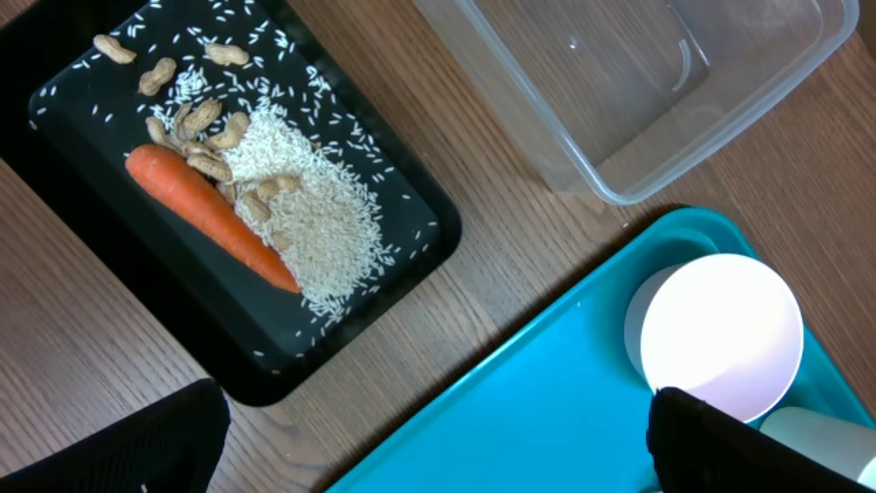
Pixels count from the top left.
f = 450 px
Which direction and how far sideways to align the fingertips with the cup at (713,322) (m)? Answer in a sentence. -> I'd say 0.207m to the right.
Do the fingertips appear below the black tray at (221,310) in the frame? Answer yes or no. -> Yes.
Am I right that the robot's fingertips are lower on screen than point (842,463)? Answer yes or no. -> No.
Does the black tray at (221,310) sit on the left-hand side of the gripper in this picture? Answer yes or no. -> Yes
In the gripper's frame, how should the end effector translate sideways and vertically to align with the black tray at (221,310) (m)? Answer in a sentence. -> Shift 0.153m to the left and 0.104m down.
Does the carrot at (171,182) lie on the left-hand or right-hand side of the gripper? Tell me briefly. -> Should be left.
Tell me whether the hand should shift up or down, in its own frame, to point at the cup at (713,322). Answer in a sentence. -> Move down.
